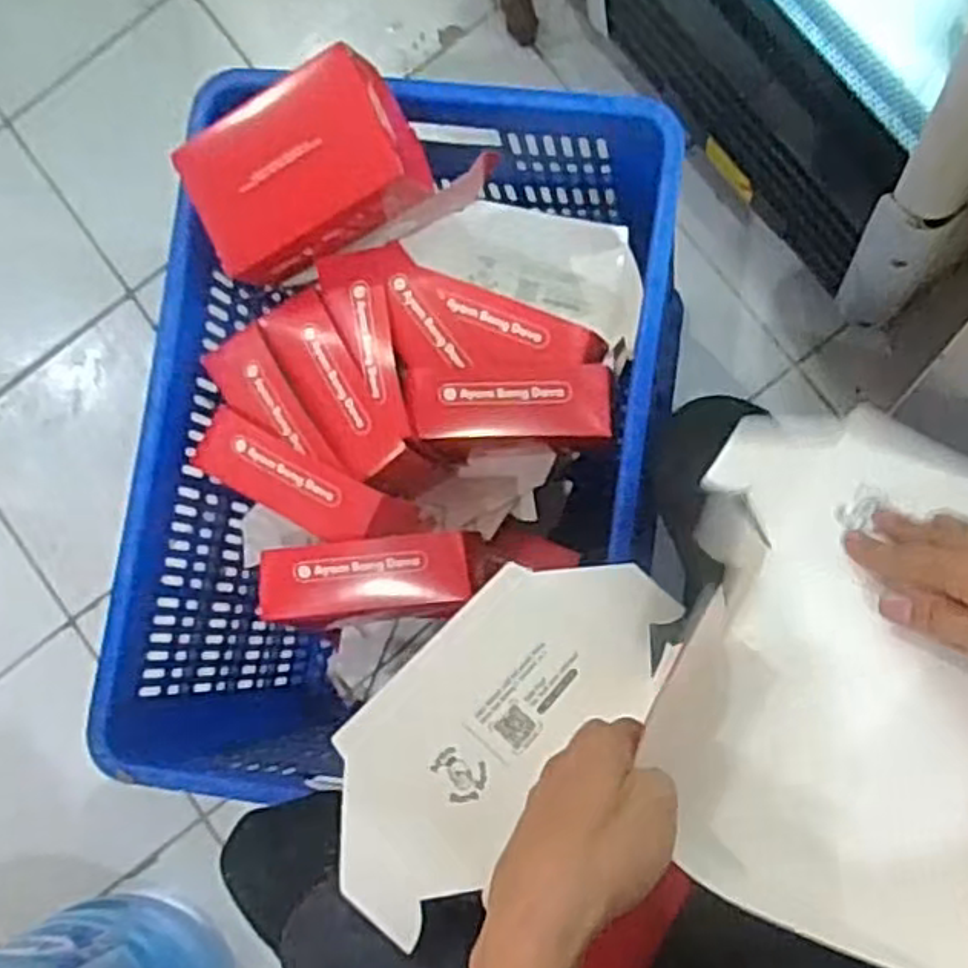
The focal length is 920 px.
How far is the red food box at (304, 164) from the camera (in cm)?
74.0
